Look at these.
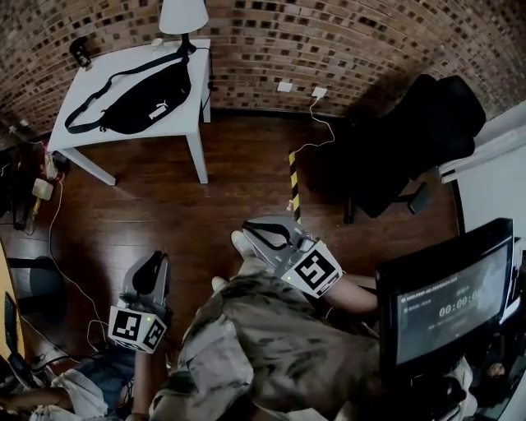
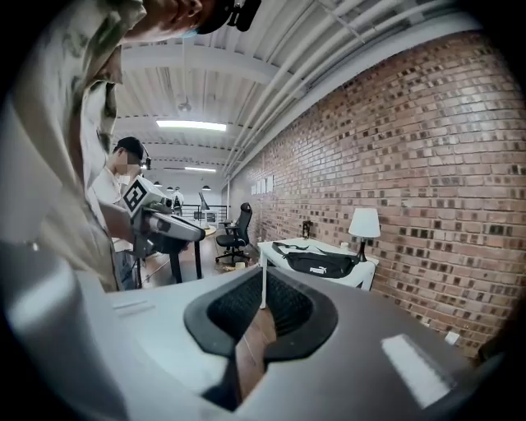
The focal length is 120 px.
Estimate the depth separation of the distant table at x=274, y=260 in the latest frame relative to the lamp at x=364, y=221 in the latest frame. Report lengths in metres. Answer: 0.18
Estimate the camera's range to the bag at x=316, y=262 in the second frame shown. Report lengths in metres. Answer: 0.64
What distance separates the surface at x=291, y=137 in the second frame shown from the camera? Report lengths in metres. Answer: 1.64
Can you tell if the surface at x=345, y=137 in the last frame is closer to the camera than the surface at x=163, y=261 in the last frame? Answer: Yes
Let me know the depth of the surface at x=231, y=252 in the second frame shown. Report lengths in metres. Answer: 2.42
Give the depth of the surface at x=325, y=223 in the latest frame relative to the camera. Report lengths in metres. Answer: 1.14
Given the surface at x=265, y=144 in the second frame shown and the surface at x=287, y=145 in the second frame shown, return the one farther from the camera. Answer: surface at x=265, y=144 in the second frame shown
